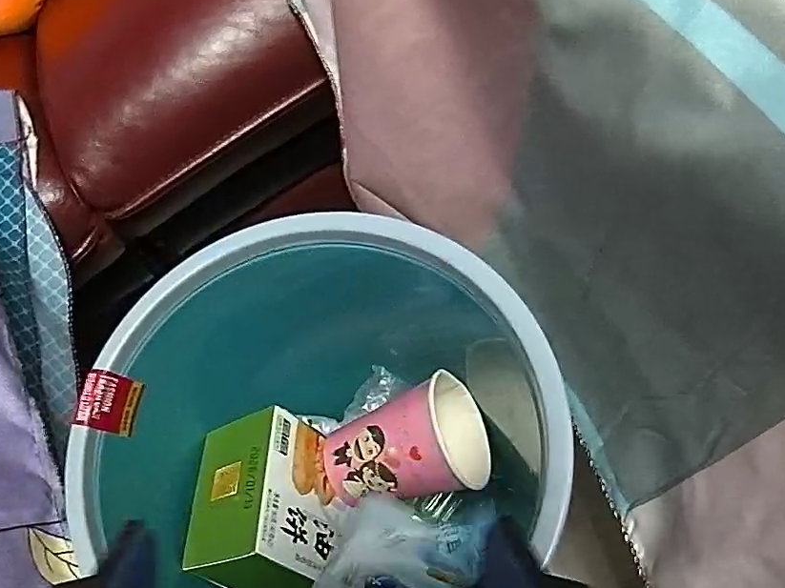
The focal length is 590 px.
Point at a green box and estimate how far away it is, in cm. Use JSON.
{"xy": [258, 534], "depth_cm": 29.6}
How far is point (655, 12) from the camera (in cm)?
12.3
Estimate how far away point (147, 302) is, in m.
0.29
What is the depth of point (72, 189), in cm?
44.4
